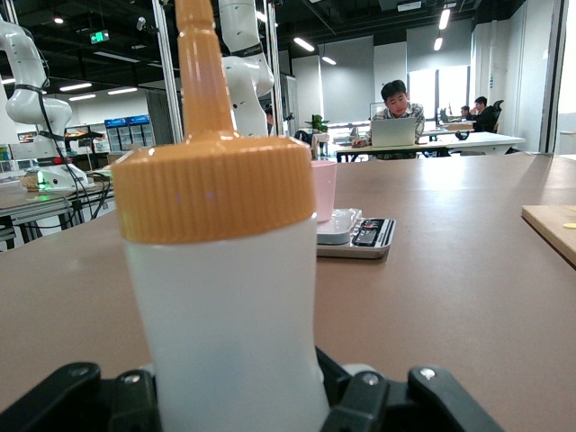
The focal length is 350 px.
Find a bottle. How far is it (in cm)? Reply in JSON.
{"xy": [217, 216], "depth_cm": 6.9}
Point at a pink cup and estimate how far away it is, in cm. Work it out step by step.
Location: (322, 168)
Edges: (324, 160), (324, 220)
Span in the image = 220 - 160 = 60 px
Real span ~ 8.6 cm
Depth = focal length * real span / span in the image = 350 * 8.6 / 60 = 50.2 cm
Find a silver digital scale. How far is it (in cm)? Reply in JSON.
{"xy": [348, 236], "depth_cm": 46.6}
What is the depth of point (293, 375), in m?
0.086
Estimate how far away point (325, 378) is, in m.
0.114
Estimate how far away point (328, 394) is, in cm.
10.9
